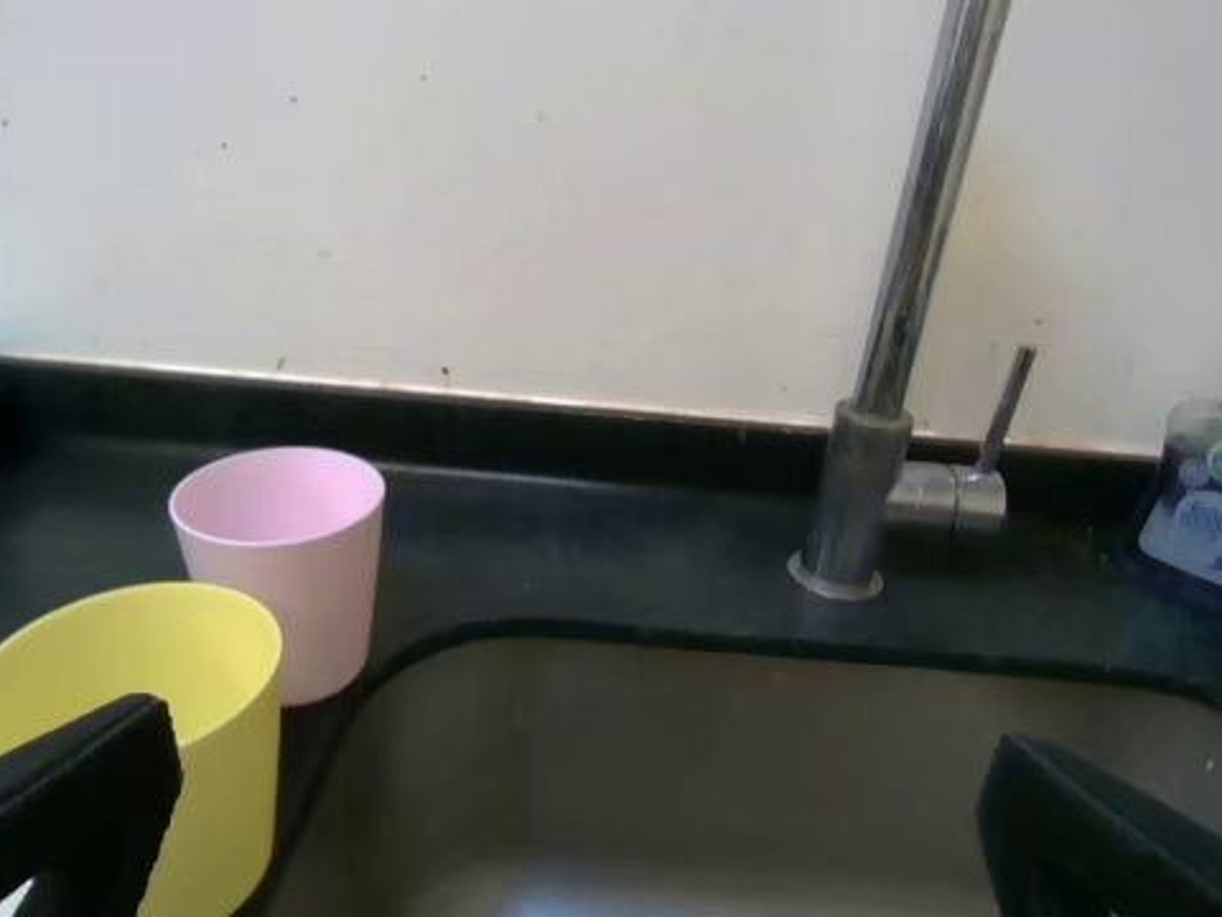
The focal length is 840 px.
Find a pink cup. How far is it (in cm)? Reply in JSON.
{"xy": [281, 566], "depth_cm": 28.8}
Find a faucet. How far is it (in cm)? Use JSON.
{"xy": [917, 304], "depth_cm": 37.7}
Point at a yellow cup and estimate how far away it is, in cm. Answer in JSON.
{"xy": [222, 806], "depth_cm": 22.3}
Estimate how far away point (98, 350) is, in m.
0.499
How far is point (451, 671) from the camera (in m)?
0.354
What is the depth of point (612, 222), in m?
0.451
